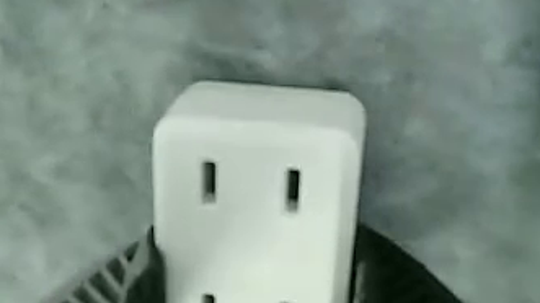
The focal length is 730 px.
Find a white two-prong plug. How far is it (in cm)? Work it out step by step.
Position in the image: (258, 162)
Edge pixels: (157, 243), (351, 257)
Size in the image = sqrt((351 - 157)^2 + (257 - 243)^2) = 195 px
Physical size ≈ 2.9 cm
Depth = focal length * physical size / size in the image = 730 * 2.9 / 195 = 10.9 cm
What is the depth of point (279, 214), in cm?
10.6
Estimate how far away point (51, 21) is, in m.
0.126
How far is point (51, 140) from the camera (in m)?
0.132
